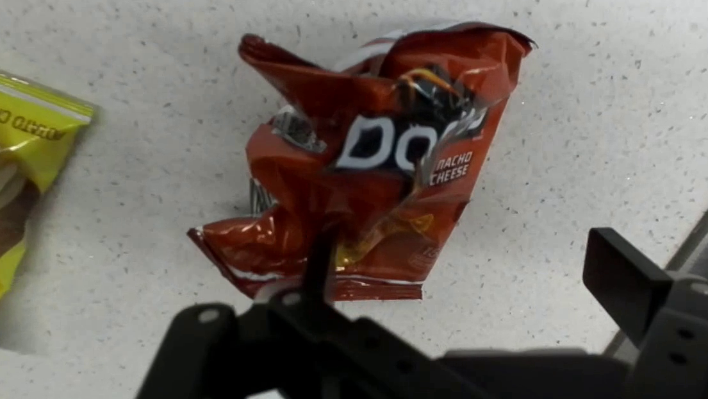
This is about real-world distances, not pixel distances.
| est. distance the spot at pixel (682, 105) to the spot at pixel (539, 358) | 17.9 centimetres |
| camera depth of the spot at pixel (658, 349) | 8.7 centimetres |
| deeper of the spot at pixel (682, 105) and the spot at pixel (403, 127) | The spot at pixel (682, 105) |
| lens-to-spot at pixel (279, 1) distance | 19.3 centimetres |
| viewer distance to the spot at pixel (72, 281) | 26.1 centimetres |
